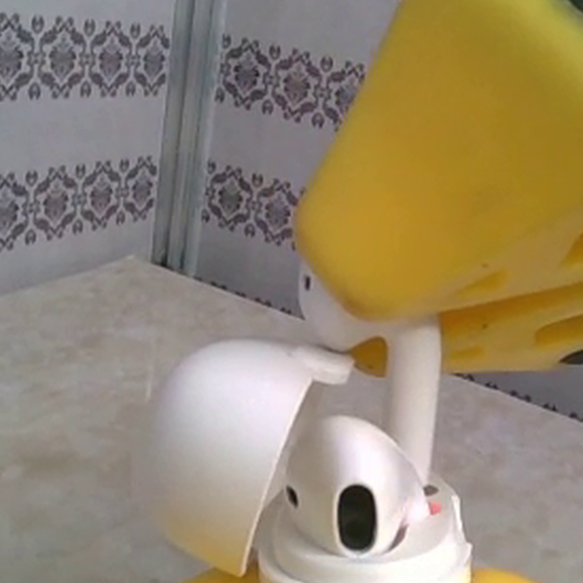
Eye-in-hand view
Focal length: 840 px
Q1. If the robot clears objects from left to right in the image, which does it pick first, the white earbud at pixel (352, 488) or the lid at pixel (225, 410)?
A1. the lid

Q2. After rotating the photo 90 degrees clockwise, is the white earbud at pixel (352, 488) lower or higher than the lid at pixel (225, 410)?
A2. lower

